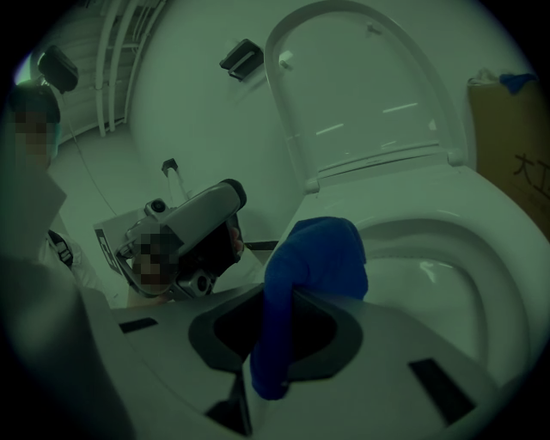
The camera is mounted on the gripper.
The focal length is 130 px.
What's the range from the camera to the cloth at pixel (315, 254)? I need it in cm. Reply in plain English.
Approximately 10.5 cm.

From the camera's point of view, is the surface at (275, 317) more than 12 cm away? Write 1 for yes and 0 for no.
0

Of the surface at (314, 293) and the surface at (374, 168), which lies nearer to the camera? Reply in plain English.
The surface at (314, 293), I think.

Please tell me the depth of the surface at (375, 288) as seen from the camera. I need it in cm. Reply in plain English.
Roughly 21.2 cm from the viewpoint.

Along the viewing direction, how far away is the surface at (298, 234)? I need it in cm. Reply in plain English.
Looks like 11.4 cm.

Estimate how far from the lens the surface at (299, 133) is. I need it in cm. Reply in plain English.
The camera is 30.2 cm from the surface at (299, 133).

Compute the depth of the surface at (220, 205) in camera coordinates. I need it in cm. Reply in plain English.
Maybe 8.5 cm.

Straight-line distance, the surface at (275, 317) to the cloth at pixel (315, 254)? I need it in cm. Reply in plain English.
Somewhere around 6.0 cm.

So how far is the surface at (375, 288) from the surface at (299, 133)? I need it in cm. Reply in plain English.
approx 41.3 cm

